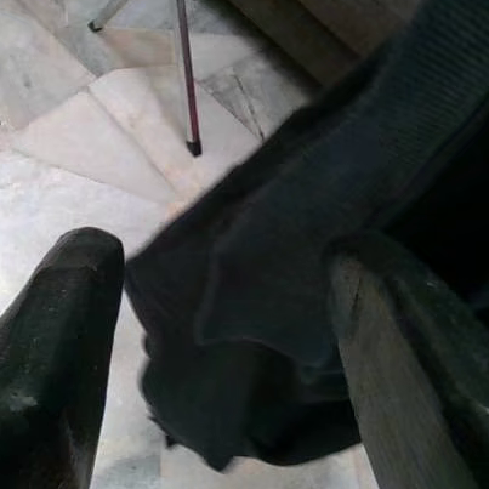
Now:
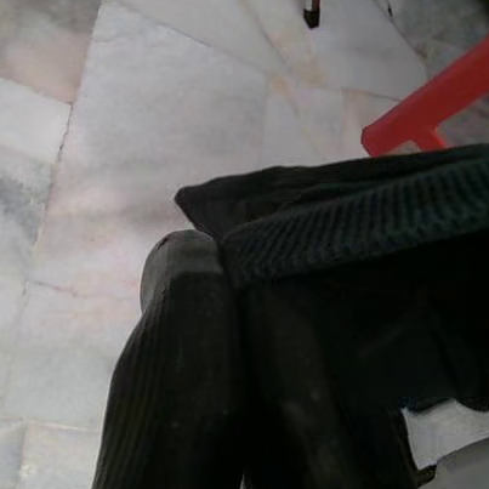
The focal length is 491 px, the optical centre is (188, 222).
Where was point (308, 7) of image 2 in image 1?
[190, 139]
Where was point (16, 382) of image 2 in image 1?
out of view
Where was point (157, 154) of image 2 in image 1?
hidden
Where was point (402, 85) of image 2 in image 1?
hidden
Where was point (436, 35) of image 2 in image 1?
hidden
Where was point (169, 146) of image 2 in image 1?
hidden
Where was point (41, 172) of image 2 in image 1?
out of view
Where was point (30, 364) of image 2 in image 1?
out of view
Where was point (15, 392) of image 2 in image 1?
out of view
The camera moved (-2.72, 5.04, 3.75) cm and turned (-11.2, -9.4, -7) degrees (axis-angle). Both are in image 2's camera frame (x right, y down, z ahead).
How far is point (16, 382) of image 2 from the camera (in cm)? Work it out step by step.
Same point in image 1: out of view, so can't triangulate
Estimated depth ≈ 69.0 cm
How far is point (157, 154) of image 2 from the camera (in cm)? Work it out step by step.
Same point in image 1: hidden, so can't triangulate
Estimated depth ≈ 81.4 cm
